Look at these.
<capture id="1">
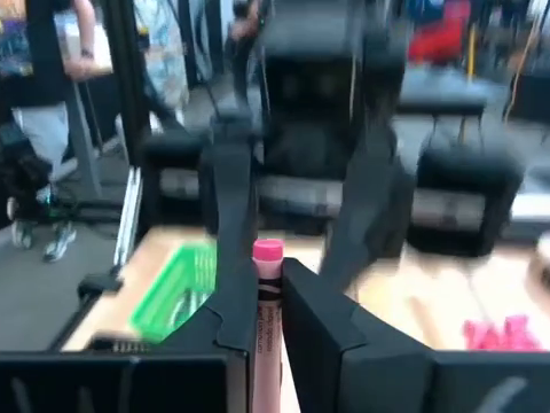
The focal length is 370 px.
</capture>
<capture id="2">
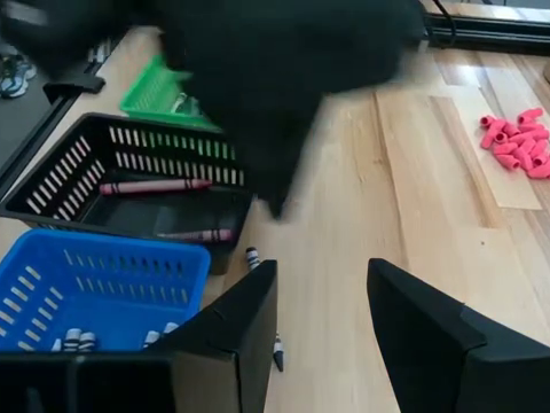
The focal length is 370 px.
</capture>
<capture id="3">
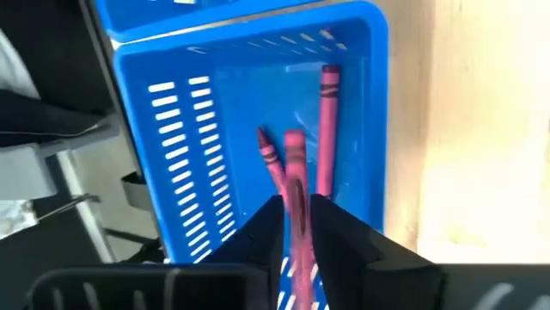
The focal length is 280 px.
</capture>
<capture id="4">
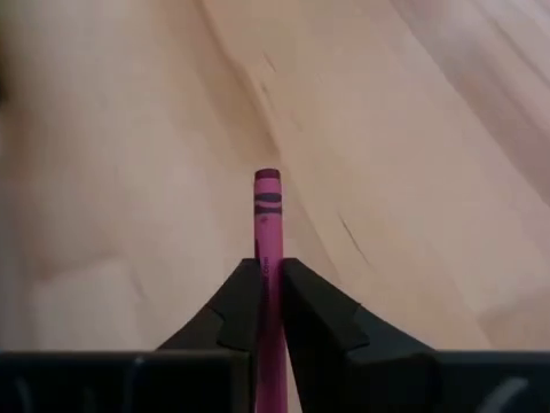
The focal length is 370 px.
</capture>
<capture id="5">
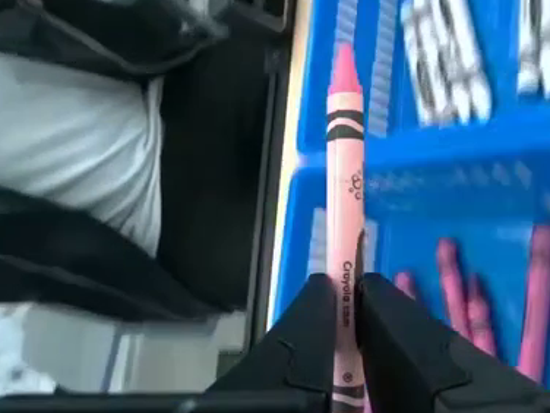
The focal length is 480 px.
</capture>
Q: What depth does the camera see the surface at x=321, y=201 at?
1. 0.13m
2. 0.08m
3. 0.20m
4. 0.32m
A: 3. 0.20m
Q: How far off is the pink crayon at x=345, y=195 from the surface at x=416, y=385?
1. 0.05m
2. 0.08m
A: 1. 0.05m
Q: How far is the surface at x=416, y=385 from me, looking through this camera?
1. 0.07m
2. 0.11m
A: 1. 0.07m
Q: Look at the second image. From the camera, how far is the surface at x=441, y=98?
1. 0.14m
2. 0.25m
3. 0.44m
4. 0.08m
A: 3. 0.44m
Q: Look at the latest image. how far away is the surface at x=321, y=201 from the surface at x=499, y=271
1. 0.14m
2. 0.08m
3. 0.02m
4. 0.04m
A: 2. 0.08m
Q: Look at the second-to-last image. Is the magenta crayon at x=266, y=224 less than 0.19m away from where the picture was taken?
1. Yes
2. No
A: 1. Yes
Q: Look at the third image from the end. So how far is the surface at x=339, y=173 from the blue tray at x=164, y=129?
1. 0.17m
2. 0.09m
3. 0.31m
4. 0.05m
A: 2. 0.09m
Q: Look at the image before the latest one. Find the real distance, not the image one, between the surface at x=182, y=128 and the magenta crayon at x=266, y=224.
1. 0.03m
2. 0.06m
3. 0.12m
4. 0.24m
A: 3. 0.12m
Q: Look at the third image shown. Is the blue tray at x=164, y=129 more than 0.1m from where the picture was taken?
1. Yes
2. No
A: 1. Yes
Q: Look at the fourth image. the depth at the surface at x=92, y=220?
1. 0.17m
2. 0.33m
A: 1. 0.17m
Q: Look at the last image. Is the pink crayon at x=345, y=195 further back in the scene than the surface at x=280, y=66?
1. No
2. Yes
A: 1. No
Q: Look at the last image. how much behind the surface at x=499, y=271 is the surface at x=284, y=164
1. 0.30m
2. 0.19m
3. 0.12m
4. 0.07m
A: 3. 0.12m
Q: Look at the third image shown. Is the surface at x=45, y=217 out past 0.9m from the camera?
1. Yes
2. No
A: 1. Yes
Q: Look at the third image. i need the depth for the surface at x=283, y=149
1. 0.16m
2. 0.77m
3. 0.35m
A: 1. 0.16m
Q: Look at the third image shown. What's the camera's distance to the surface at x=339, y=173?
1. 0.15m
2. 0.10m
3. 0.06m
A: 1. 0.15m
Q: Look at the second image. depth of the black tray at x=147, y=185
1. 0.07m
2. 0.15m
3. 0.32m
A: 3. 0.32m
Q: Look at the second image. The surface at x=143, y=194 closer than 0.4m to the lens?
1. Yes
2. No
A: 1. Yes
